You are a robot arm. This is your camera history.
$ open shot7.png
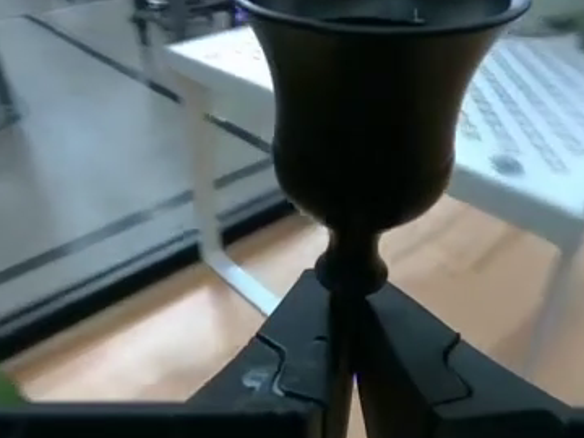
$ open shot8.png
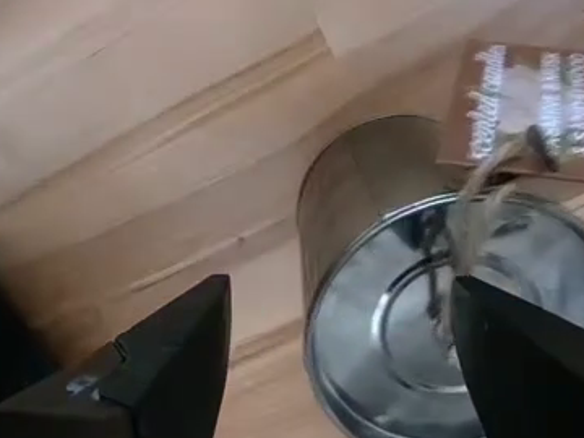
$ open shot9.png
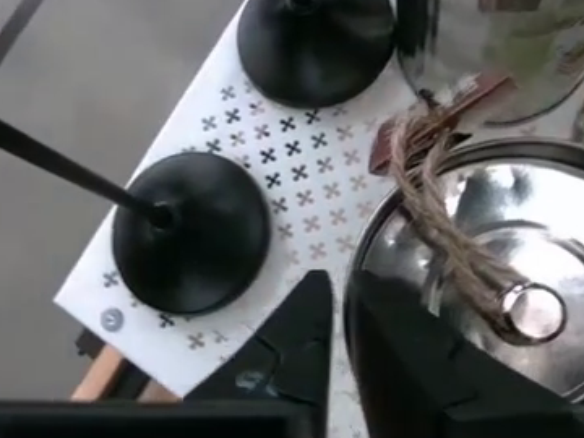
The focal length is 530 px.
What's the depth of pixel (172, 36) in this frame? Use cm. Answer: 143.9 cm
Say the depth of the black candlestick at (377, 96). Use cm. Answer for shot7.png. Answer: 7.2 cm
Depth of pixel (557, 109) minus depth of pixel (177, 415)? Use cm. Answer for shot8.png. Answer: 4.7 cm
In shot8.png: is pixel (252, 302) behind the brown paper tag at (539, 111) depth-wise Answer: yep
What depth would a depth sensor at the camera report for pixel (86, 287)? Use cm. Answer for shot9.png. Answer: 22.7 cm
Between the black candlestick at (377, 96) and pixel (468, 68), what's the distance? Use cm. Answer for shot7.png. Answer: 1.4 cm
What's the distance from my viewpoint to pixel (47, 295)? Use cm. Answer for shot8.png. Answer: 22.9 cm
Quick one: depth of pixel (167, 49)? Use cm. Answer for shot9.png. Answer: 143.2 cm
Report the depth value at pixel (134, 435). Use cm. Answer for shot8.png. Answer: 5.8 cm
